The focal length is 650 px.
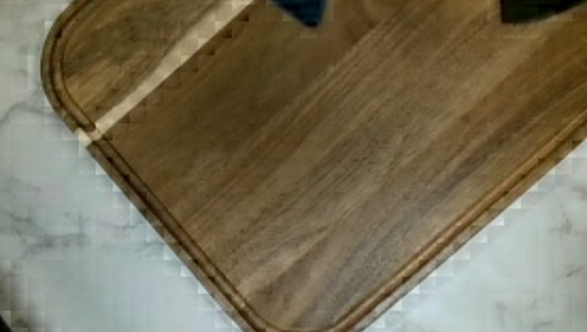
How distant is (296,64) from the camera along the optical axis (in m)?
0.46

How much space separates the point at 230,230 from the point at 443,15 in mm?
209

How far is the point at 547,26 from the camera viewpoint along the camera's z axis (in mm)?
453

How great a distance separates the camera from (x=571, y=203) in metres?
0.45

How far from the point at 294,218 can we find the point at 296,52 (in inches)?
4.60

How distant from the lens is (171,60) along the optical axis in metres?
0.47

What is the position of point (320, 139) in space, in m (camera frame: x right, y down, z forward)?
(0.018, -0.018, 0.455)

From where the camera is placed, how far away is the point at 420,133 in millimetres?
451

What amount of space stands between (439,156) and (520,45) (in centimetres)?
9.4

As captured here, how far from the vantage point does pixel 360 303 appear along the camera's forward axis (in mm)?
440

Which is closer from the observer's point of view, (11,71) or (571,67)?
(571,67)

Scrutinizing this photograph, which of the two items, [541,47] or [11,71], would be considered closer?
[541,47]

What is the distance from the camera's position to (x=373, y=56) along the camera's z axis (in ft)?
1.51

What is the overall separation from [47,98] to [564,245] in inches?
14.97

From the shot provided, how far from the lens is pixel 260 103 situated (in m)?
0.46

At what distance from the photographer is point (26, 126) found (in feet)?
1.60

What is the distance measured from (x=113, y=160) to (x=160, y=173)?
0.04 meters

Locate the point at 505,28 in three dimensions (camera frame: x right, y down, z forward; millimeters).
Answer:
(145, -94, 455)

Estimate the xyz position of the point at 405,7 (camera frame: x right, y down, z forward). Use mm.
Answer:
(78, -110, 461)

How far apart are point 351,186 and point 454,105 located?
89 mm

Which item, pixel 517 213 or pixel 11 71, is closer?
pixel 517 213
